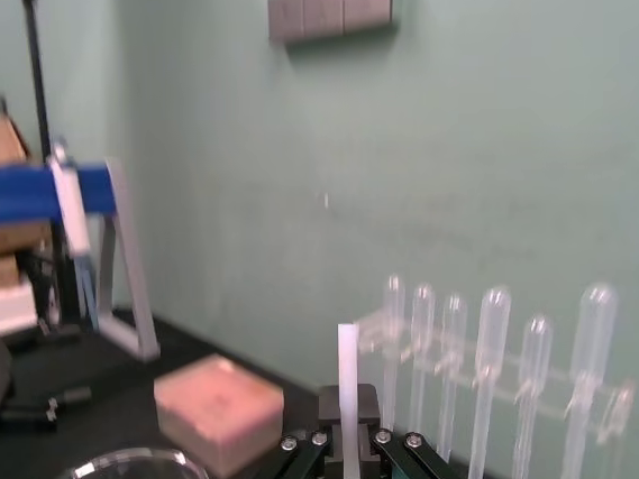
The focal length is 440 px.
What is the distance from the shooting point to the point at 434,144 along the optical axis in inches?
26.75

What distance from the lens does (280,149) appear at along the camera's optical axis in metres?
0.893

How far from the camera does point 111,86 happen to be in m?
1.295

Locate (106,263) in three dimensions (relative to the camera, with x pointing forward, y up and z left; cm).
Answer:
(67.8, -3.6, 32.8)

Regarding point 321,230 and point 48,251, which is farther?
point 48,251

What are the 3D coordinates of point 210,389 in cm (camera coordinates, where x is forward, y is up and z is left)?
(45.9, -15.7, 11.3)

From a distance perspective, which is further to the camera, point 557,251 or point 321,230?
point 321,230

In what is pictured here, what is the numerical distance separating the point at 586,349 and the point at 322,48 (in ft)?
2.295

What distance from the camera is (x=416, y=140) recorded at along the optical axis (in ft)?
2.290

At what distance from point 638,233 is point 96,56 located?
143.3 centimetres

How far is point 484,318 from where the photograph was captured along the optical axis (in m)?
0.237

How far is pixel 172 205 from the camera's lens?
3.892ft

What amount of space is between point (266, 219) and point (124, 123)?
2.082ft

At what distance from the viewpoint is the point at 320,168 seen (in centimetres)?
83.3

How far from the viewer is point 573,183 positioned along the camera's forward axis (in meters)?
0.565

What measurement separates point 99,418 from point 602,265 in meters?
0.634

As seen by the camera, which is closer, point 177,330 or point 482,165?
point 482,165

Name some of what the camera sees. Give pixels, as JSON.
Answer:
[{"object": "rod", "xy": [346, 379]}]
